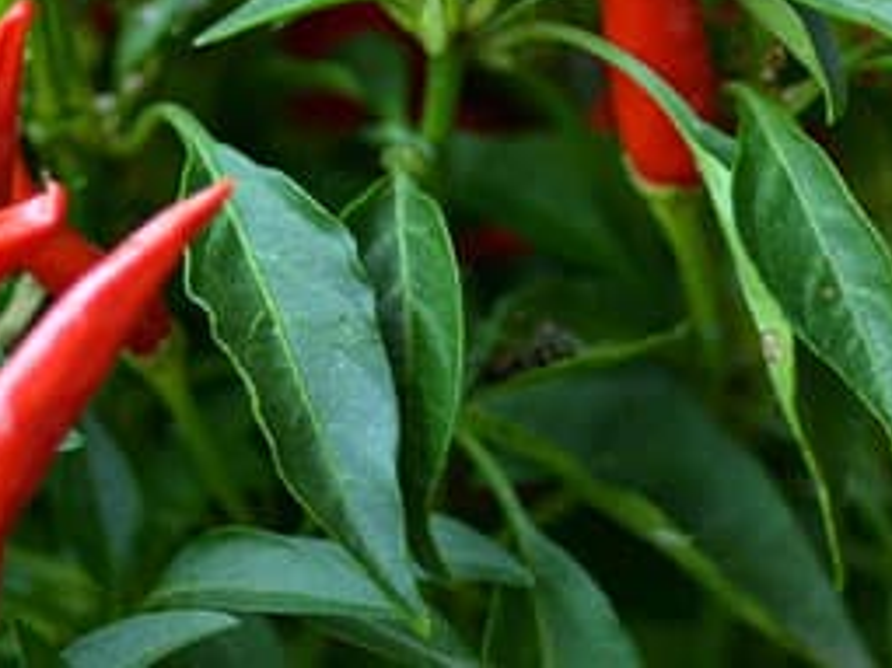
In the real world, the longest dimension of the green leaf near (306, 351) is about 0.047m.
